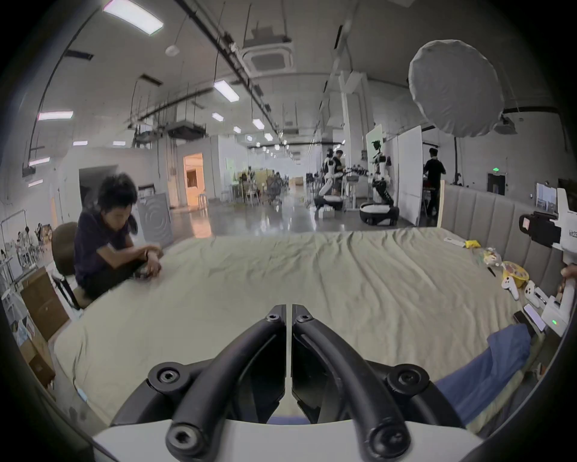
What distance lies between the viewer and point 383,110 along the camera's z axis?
5136mm

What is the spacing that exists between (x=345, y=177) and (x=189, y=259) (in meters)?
4.033

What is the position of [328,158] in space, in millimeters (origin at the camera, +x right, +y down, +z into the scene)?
(951, -1776, 3831)

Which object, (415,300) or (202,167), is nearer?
(415,300)

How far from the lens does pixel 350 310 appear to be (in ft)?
1.396

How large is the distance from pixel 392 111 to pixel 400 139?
4470mm

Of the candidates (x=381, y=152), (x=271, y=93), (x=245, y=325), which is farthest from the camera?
(x=271, y=93)

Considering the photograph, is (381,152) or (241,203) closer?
(381,152)

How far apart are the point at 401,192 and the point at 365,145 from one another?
3.043 m

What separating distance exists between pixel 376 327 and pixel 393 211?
2852 mm

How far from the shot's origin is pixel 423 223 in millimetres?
2829

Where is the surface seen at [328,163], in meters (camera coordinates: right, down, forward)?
(0.939, -1.625, 3.817)

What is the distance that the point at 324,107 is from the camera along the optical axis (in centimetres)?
588.1

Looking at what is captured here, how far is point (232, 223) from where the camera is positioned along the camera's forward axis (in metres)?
3.690

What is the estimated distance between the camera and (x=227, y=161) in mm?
6770

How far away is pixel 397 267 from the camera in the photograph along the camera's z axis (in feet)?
1.999

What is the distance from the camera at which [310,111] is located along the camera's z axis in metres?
6.357

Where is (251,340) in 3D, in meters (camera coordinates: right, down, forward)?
(-0.017, 0.050, 0.068)

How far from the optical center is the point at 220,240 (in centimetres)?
104.3

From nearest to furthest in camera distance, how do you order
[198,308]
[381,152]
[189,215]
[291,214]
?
[198,308]
[381,152]
[291,214]
[189,215]

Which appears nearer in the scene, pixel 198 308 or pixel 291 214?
pixel 198 308

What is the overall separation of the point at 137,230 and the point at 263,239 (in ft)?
6.632

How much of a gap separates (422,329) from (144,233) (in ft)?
8.864
